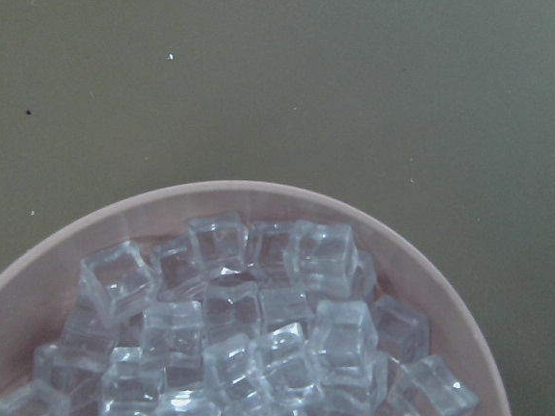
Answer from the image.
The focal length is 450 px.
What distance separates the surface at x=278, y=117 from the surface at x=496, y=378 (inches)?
6.8 in
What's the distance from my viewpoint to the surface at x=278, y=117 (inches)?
10.3 in
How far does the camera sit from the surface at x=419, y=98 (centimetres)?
27.7 cm
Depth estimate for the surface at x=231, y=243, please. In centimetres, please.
18.6 cm
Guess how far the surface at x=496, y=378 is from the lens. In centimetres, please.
15.9 cm
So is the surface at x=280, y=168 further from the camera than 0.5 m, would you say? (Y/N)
N
